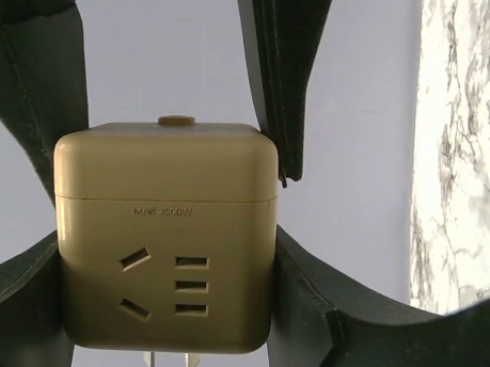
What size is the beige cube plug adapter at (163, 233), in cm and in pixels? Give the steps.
Real size: about 6.5 cm
Edges: (160, 350), (167, 116)
Apparent size = sqrt((167 - 160)^2 + (350 - 116)^2) = 234 px
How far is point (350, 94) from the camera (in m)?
0.603
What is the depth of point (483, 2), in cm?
44.4
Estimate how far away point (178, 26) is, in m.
0.595
